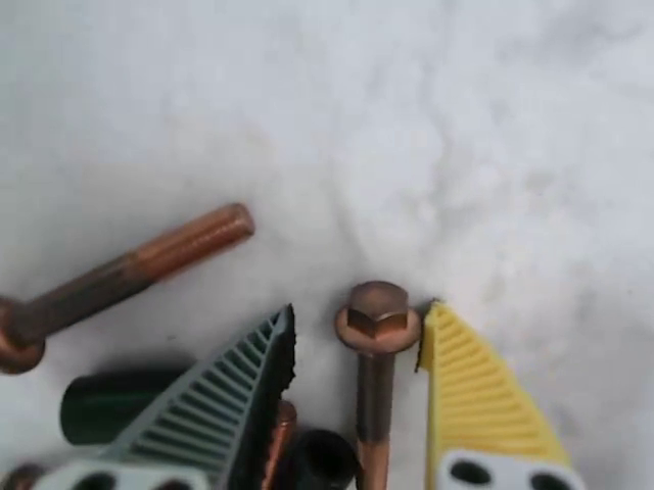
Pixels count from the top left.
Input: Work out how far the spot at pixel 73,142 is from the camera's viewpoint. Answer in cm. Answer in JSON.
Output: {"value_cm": 11}
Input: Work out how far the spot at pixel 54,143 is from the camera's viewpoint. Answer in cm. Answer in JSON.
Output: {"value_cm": 11}
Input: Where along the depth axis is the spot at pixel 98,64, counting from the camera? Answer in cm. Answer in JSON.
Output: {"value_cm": 10}
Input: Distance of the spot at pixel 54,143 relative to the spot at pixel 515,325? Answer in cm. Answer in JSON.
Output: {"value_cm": 13}
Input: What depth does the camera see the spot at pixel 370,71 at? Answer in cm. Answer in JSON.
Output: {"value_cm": 10}
